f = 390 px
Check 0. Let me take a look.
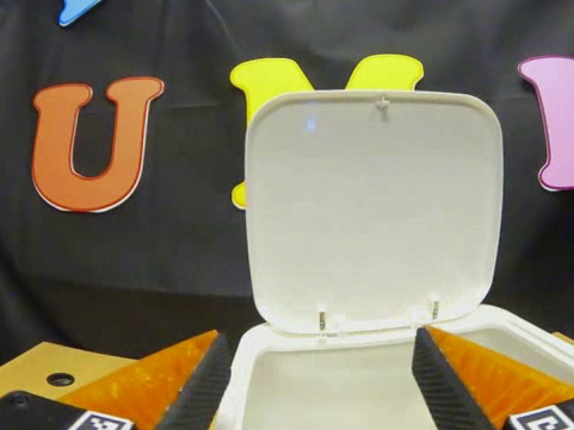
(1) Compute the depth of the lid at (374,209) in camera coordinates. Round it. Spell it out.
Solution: Twenty-four centimetres
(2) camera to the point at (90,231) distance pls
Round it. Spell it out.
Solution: Sixty centimetres
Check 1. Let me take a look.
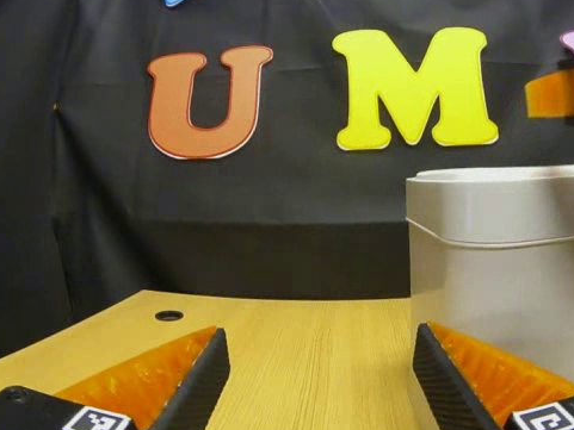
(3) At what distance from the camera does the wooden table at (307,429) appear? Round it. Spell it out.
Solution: Thirty-one centimetres
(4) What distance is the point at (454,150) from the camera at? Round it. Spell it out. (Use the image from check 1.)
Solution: Sixty-seven centimetres
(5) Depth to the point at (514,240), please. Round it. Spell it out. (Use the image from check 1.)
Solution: Eighteen centimetres
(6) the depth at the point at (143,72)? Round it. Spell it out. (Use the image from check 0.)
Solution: Sixty-one centimetres
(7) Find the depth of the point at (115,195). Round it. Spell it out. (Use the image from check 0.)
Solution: Sixty-one centimetres
